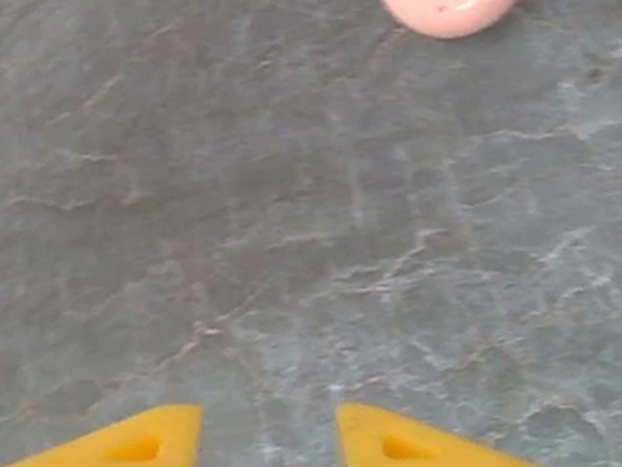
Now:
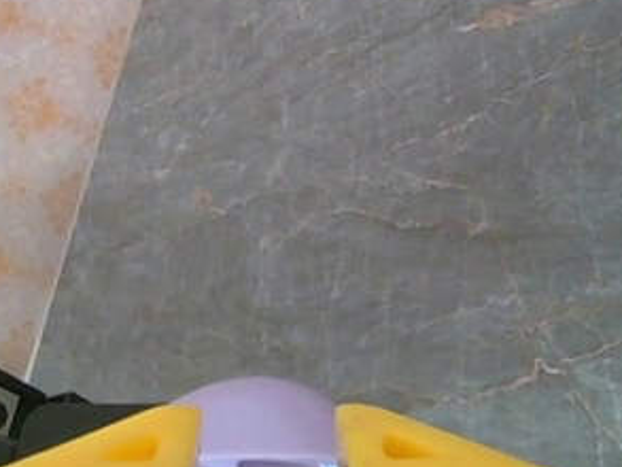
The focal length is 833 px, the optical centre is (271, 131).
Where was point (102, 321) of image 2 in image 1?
out of view
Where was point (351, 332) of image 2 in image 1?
[39, 327]
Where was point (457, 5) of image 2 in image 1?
out of view
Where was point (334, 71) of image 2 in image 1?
out of view
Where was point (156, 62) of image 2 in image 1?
out of view
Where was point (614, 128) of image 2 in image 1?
[229, 72]
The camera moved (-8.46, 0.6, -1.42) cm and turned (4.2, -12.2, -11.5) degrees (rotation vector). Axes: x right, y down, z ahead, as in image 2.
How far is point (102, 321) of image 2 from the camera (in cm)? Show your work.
Same point in image 1: out of view, so can't triangulate
Depth: about 60.5 cm
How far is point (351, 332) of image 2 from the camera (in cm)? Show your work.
Same point in image 1: (39, 327)
Lens distortion: small
Corrected for the turn = (39, 327) rotated by (-4.2, 12.2, 11.5) degrees = (179, 351)
Shift in x = 179 - 351 = -172 px
Pixels from centre = 179 - 271 = -92 px
Depth = (focal length * move right - pixels from centre * move ahead) / shift = (833 * (-8.46) - (-92) * (-1.42)) / (-172) = (-7047.18 - 130.64) / (-172) = -7177.82 / (-172) = 41.7 cm
